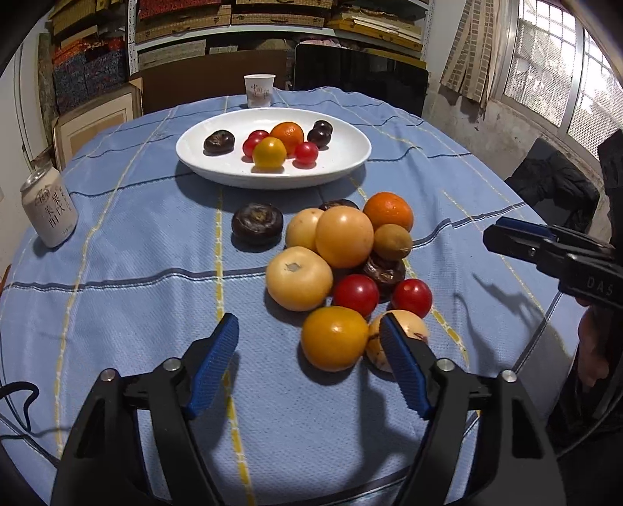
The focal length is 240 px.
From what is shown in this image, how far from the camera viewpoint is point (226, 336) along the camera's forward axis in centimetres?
9.8

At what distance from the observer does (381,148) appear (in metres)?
0.365

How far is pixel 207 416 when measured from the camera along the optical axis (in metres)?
0.106

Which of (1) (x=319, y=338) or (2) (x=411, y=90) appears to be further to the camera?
(2) (x=411, y=90)

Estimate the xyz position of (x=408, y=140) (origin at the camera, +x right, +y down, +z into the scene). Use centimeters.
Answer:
(17.9, -20.7, 36.4)

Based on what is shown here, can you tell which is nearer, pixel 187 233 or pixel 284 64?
pixel 187 233

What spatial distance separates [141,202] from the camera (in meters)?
0.223

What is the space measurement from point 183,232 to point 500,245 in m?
0.254

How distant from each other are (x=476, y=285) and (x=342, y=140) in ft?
0.885

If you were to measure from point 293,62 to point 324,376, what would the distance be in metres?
1.482

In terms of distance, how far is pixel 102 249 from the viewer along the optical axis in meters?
0.172

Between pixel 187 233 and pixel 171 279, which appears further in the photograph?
pixel 187 233

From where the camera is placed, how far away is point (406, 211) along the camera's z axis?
0.189 metres

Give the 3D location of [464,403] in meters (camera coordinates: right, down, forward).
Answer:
(0.047, 0.044, 0.050)

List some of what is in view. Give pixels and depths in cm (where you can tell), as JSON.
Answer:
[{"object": "white plate", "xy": [351, 164]}, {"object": "drink can", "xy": [49, 212]}, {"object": "paper cup", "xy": [259, 90], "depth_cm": 43.1}]

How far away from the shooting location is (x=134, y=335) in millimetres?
128

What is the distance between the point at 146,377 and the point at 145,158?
36.7 cm

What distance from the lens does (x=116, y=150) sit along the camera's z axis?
0.319 metres
